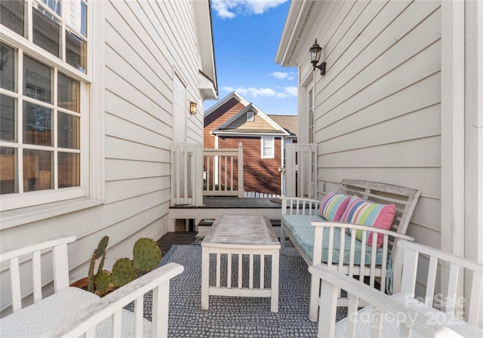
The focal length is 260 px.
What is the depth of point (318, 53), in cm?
334.0
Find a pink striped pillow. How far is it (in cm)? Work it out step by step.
Pixel: (369, 217)
Opposite edges: (344, 211), (392, 223)
Size in pixels = sqrt((392 - 344)**2 + (223 - 211)**2) = 49 px
Actual size ~ 36.1 cm
Depth = focal length * actual size / size in pixels = 260 * 36.1 / 49 = 191.6 cm
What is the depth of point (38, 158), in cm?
160.0
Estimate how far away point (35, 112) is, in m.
1.578
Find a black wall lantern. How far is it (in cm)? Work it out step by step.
Pixel: (316, 57)
Opposite edges: (315, 39), (321, 75)
Size in pixels = sqrt((321 - 315)**2 + (75 - 39)**2) = 36 px
Actual size ~ 46.4 cm
Depth = focal length * actual size / size in pixels = 260 * 46.4 / 36 = 335.1 cm
